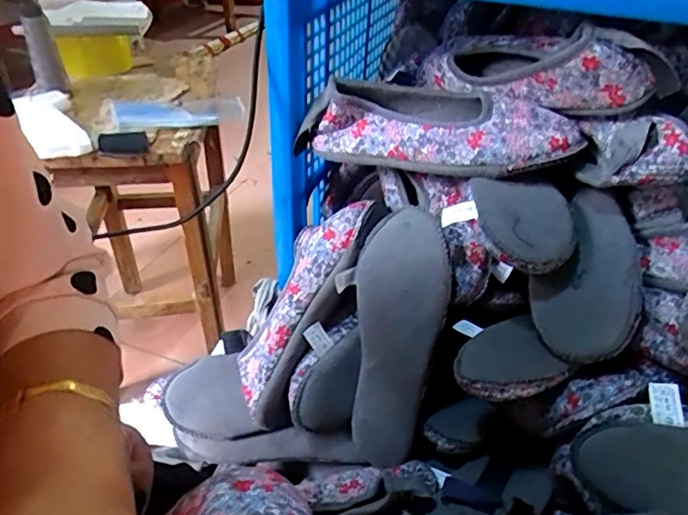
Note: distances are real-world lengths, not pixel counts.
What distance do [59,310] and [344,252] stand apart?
29.0 cm

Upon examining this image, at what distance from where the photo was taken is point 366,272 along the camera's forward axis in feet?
1.761

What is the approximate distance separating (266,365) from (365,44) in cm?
42.0

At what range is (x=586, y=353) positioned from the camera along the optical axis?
0.437 metres

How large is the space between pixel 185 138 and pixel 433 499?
0.477m

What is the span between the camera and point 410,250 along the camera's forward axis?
51.2 centimetres

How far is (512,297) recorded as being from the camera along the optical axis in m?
0.550

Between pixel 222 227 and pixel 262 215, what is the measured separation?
0.365 meters

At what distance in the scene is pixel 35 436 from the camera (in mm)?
240

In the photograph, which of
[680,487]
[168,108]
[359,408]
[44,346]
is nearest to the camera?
[44,346]

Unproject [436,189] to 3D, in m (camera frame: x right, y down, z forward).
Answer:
(0.094, -0.069, 0.561)

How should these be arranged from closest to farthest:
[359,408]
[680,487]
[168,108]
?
1. [680,487]
2. [359,408]
3. [168,108]

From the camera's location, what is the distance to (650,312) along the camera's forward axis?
463 millimetres

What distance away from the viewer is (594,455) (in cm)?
43.0

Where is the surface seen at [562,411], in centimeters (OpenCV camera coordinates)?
(18.3, 12.9, 45.8)

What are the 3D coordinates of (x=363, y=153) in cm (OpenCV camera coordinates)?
(1.9, -9.9, 52.9)

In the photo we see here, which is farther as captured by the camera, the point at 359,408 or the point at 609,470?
the point at 359,408

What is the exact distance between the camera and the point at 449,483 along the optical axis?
521mm

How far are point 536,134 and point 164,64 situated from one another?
62.7 cm

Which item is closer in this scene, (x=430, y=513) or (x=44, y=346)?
(x=44, y=346)

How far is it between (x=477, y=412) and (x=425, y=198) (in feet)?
0.776

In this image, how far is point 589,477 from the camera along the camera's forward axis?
0.440 metres

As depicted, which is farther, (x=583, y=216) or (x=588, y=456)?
(x=583, y=216)
